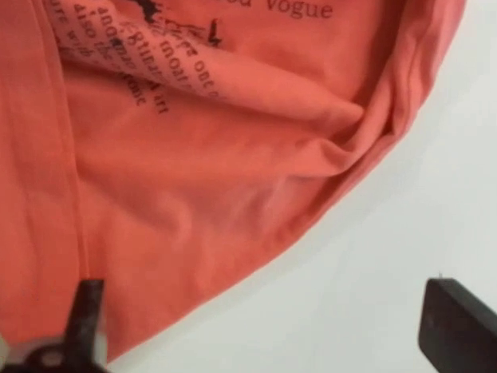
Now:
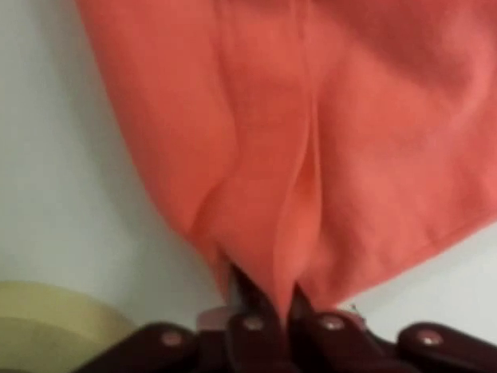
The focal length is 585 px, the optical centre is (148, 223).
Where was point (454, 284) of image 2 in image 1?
[193, 339]
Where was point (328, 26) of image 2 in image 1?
[94, 199]
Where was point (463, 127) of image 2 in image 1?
[177, 251]
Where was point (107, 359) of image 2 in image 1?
on the gripper
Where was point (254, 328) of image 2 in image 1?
on the gripper
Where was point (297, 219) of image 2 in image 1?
hidden
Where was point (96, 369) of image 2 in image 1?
on the gripper
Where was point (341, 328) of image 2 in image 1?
on the gripper
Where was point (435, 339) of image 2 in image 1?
on the gripper
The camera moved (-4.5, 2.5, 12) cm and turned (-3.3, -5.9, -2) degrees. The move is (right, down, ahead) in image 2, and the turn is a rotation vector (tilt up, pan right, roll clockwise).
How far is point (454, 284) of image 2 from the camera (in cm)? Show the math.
Match in image 1: (193, 339)
Lens distortion: small
With the camera's turn undone = (193, 339) rotated by (3.3, 5.9, 2) degrees = (250, 308)
Disparity in x = 250 - 454 = -204 px
Pixels from centre = 250 - 148 = 102 px
Depth = (focal length * move right - pixels from centre * move ahead) / disparity = (585 * (-4.5) - 102 * 12) / (-204) = (-2632.5 - 1224) / (-204) = -3856.5 / (-204) = 18.9 cm
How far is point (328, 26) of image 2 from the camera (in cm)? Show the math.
Match in image 1: (94, 199)
Lens distortion: small
With the camera's turn undone = (94, 199) rotated by (3.3, 5.9, 2) degrees = (156, 164)
Disparity in x = 156 - 328 = -172 px
Pixels from centre = 156 - 148 = 8 px
Depth = (focal length * move right - pixels from centre * move ahead) / disparity = (585 * (-4.5) - 8 * 12) / (-172) = (-2632.5 - 96) / (-172) = -2728.5 / (-172) = 15.9 cm
